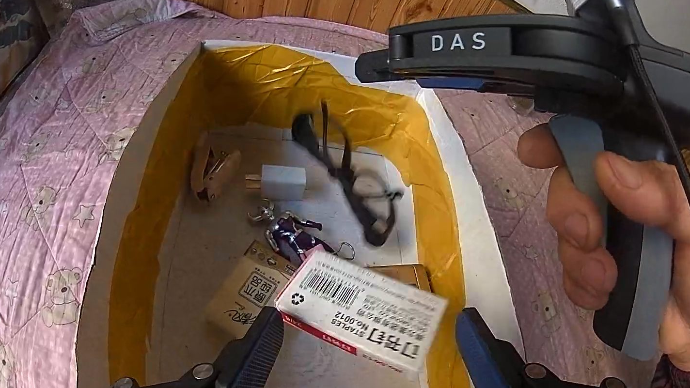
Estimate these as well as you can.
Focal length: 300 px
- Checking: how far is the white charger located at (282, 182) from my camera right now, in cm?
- ~26.0 cm
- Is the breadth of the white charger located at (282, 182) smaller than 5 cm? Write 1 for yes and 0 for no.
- 1
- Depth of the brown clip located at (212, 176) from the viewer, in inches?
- ~9.7 in
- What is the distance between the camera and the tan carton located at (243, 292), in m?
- ~0.203 m
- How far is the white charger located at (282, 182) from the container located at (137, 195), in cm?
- ~13.4 cm
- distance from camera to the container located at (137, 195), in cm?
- ~14.8 cm
